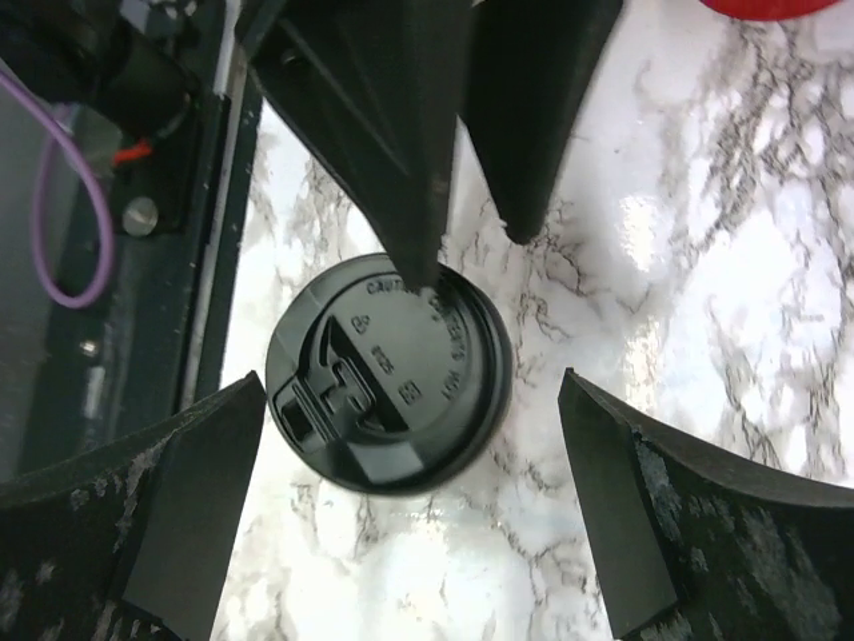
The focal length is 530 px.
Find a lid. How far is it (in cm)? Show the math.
Pixel: (387, 381)
Endpoints: (269, 352), (507, 400)
Size in the image = √((507 - 269)² + (400 - 352)²) = 243 px
Real size ≈ 8.6 cm
Distance from the camera = focal length × real size / size in the image = 530 × 8.6 / 243 = 18.8 cm
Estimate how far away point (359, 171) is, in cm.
15.0
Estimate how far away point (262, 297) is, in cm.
34.3
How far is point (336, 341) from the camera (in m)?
0.18
